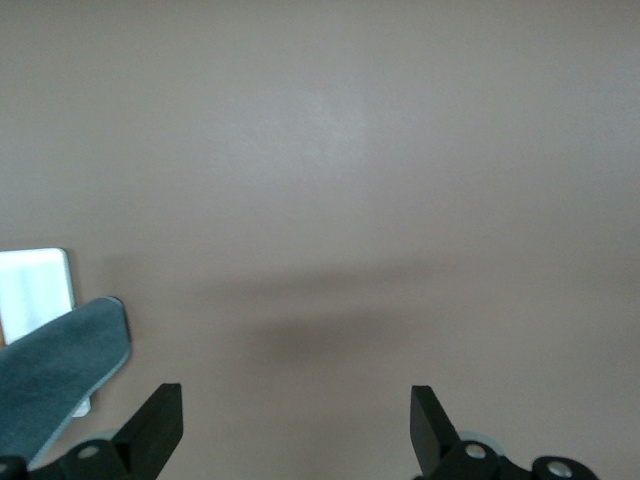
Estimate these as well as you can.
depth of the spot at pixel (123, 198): 514 millimeters
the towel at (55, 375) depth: 448 millimeters
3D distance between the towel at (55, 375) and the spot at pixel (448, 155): 552 millimeters
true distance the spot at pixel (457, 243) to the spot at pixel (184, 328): 394 millimeters
